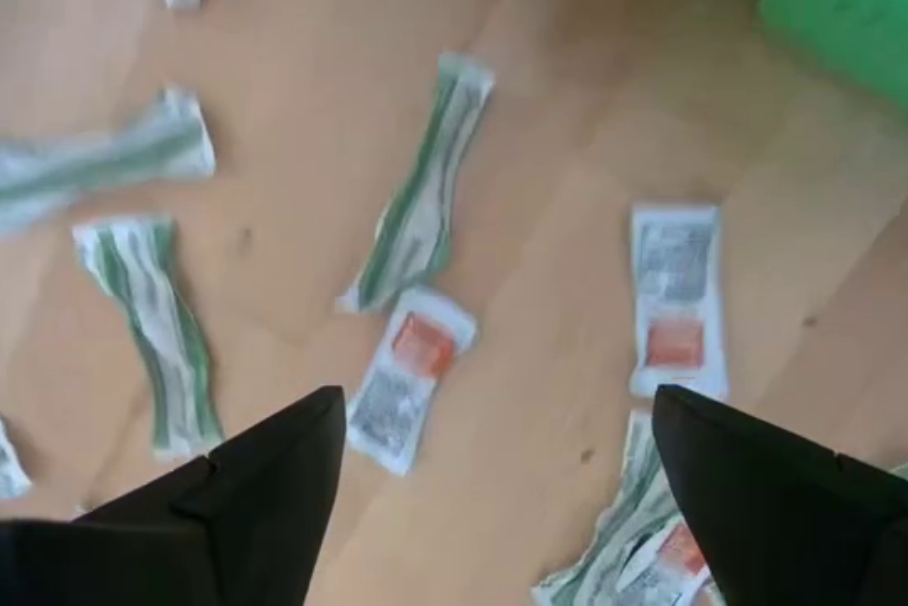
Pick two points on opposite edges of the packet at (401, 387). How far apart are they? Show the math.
Real span: about 6.2 cm
Endpoints: (369, 455), (446, 298)
Span in the image = sqrt((446 - 369)^2 + (455 - 298)^2) = 175 px
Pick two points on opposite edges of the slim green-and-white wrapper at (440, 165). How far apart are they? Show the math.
Real span: about 8.2 cm
Endpoints: (382, 306), (482, 67)
Span in the image = sqrt((482 - 382)^2 + (306 - 67)^2) = 259 px
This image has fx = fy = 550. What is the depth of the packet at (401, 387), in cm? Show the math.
Depth = focal length * real span / span in the image = 550 * 6.2 / 175 = 19.5 cm
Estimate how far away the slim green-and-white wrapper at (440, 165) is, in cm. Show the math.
Depth = focal length * real span / span in the image = 550 * 8.2 / 259 = 17.4 cm
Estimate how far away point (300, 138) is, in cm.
17.6
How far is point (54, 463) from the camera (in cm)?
20.6
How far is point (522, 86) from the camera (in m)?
0.17
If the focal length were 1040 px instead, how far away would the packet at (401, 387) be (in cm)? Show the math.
Depth = focal length * real span / span in the image = 1040 * 6.2 / 175 = 36.8 cm
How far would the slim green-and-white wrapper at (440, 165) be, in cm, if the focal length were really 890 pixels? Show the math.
Depth = focal length * real span / span in the image = 890 * 8.2 / 259 = 28.2 cm
